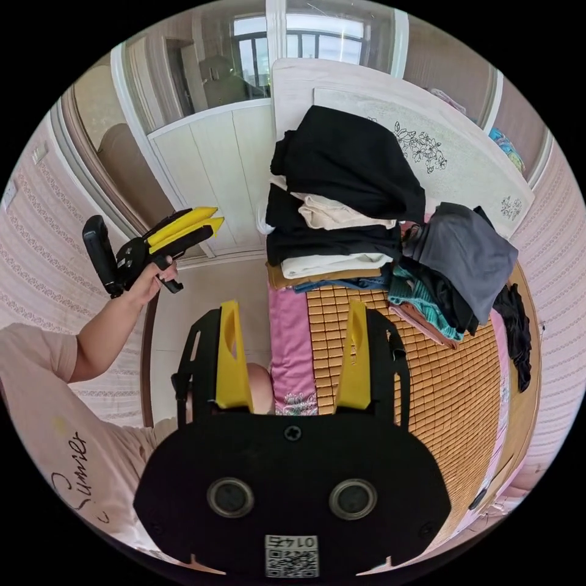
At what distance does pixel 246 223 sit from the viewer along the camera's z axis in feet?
2.52

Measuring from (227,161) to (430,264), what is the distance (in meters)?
0.68

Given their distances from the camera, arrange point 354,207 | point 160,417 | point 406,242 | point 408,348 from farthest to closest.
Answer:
1. point 160,417
2. point 408,348
3. point 406,242
4. point 354,207

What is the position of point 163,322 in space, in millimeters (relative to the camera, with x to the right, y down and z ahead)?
(-868, 150, 939)

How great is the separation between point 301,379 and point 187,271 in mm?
1052

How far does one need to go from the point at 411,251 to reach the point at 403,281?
0.09 m

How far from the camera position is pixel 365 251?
0.30m

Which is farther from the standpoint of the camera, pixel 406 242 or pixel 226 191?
pixel 226 191

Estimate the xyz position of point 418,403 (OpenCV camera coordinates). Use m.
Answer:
(0.315, 0.261, 0.318)

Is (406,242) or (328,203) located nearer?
(328,203)

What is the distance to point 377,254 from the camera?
1.041ft

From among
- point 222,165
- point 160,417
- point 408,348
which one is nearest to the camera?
point 408,348

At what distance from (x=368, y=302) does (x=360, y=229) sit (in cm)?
21.2

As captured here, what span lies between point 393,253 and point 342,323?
197 millimetres

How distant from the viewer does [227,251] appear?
968mm

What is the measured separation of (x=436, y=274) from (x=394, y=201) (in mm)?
152

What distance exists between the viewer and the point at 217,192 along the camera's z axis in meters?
0.58

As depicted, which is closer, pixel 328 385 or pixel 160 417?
pixel 328 385

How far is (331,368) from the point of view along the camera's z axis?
0.36 meters

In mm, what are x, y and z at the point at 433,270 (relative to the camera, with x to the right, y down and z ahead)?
(254, -53, 250)

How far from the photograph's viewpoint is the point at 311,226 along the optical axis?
262 mm

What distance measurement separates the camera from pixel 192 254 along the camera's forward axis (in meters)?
0.99

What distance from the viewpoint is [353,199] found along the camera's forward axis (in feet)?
0.72
